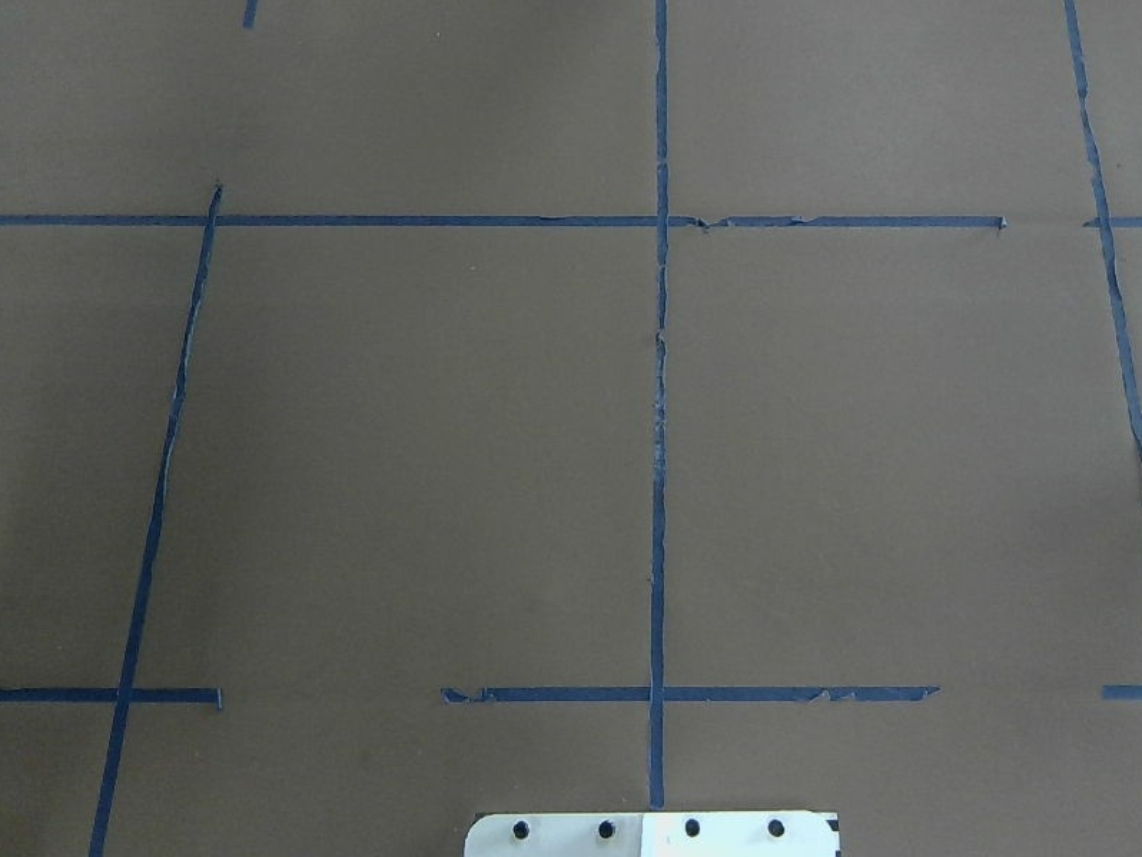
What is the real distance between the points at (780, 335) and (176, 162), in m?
0.576
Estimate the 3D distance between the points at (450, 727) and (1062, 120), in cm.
75.0
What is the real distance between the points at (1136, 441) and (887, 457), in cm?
20.7
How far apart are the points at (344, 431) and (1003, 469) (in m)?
0.543
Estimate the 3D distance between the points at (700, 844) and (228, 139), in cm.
73.0
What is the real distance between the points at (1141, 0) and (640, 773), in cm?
84.9
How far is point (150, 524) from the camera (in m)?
0.797
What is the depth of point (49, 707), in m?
0.748
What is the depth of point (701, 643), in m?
0.769
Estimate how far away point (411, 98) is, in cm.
94.0
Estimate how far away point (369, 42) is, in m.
0.967
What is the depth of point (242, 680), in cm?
76.0
